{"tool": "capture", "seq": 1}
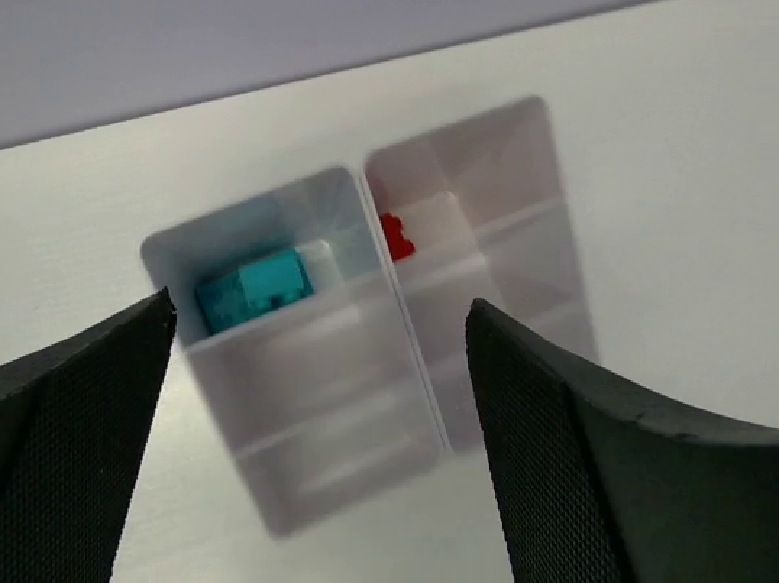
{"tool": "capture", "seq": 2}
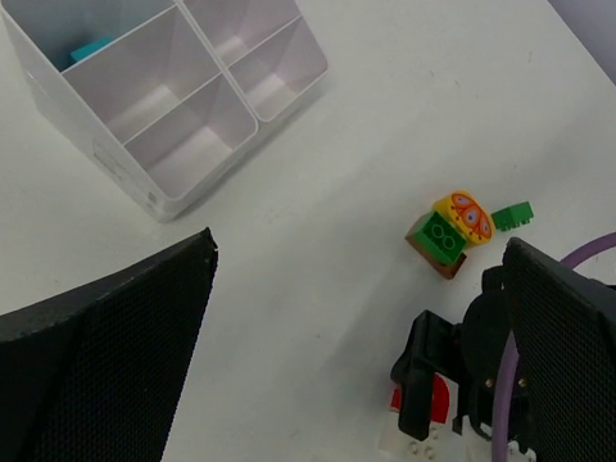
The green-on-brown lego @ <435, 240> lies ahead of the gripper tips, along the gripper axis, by 193 mm.
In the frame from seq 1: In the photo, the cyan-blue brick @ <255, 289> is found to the left of the gripper.
